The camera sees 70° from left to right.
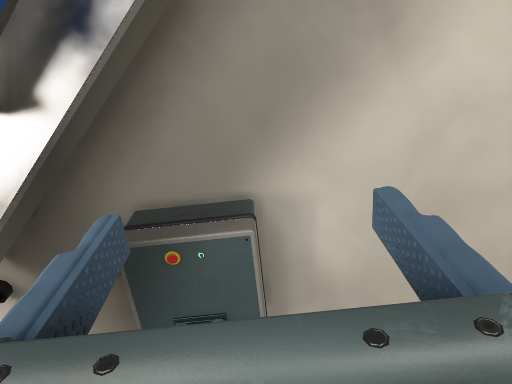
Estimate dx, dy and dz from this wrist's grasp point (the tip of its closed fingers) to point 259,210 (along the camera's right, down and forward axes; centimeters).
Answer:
(1.6, 5.6, 119.7)

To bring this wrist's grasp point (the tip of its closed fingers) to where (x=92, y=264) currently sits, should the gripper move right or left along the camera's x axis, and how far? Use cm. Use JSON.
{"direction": "left", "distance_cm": 5.5}

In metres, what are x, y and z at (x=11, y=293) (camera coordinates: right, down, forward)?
(-0.983, 0.408, 1.460)

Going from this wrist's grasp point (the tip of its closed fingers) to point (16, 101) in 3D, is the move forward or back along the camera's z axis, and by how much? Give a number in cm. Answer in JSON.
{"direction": "forward", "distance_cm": 25.8}

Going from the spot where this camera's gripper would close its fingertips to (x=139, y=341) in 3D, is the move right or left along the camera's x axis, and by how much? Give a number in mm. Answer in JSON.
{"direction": "left", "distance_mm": 20}

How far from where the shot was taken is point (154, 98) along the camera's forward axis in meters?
1.184

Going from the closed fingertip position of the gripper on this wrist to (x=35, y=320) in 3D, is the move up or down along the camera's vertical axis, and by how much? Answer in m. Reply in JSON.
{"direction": "down", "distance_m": 0.023}

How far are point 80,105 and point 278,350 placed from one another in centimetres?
49.7

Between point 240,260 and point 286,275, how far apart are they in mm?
407

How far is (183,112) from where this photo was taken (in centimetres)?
120.6

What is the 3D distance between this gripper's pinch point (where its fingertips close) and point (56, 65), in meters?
0.364

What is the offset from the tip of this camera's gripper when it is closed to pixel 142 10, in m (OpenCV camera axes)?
(-0.136, -0.237, 0.284)

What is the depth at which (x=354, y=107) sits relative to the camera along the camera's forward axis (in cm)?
121.7

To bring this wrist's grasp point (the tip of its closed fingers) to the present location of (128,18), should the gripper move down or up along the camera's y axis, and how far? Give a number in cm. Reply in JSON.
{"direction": "up", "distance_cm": 20.4}

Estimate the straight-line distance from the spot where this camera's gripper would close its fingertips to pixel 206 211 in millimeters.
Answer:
1092

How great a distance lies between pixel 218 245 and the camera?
1.114 metres

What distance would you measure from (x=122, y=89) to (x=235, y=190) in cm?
50.6

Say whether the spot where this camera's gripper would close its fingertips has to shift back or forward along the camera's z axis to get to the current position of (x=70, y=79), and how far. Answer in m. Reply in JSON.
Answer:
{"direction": "forward", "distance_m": 0.251}

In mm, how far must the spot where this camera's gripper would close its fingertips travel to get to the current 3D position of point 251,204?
1100

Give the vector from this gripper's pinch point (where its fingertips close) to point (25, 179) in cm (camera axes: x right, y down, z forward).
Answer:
(-28.9, -2.9, 29.7)
